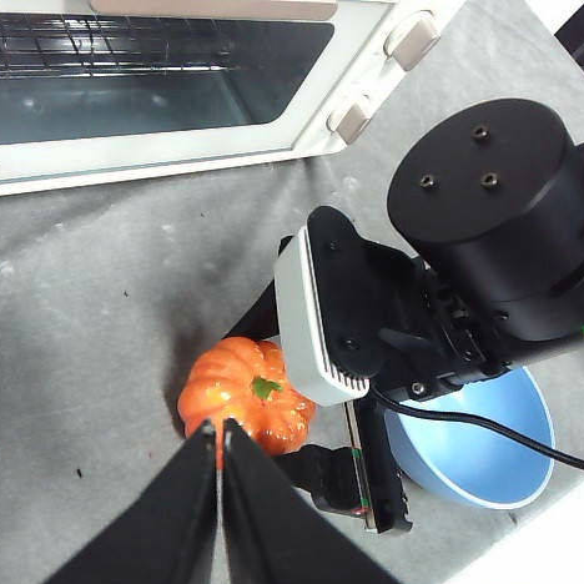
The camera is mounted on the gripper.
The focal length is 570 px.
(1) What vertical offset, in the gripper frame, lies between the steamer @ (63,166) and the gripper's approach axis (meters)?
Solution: up: 0.024
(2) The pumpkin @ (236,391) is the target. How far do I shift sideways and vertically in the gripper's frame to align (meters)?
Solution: right: 0.008, down: 0.087
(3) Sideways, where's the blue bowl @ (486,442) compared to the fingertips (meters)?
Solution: right: 0.197
